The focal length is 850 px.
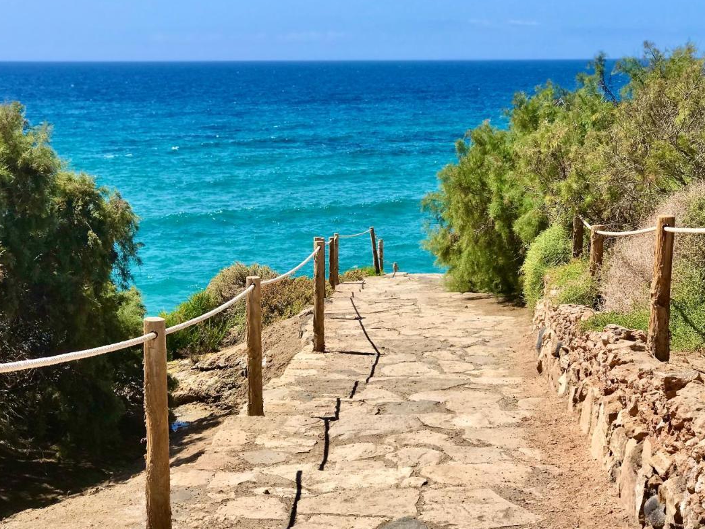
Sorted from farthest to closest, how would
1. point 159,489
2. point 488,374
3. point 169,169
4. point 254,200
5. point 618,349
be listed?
1. point 169,169
2. point 254,200
3. point 488,374
4. point 618,349
5. point 159,489

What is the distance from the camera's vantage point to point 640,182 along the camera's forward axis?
9.28 meters

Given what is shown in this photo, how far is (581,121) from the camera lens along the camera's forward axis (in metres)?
12.5

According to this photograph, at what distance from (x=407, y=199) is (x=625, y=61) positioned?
2655 centimetres

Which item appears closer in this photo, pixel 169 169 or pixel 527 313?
pixel 527 313

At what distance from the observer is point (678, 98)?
9.74m

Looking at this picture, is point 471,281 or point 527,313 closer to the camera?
point 527,313

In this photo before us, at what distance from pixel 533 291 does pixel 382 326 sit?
214 cm

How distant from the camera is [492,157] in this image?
14.2 meters

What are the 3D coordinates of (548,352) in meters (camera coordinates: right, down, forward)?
(1.93, 0.87, 8.44)

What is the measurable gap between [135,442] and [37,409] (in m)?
1.35

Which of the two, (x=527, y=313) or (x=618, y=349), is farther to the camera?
(x=527, y=313)

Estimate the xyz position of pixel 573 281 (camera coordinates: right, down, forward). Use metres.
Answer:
(2.32, 0.18, 8.97)

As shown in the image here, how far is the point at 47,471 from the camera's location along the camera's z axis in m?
9.27

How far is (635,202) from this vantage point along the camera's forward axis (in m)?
9.48

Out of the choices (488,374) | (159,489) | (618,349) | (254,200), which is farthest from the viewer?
(254,200)

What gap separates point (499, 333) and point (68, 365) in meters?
5.42

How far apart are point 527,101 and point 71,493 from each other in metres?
9.82

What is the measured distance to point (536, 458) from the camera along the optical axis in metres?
6.20

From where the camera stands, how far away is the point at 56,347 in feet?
33.5

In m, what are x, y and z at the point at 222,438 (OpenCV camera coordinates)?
(-1.05, 1.40, 6.81)

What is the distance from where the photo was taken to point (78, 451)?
32.8 ft

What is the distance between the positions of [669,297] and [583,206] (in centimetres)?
454
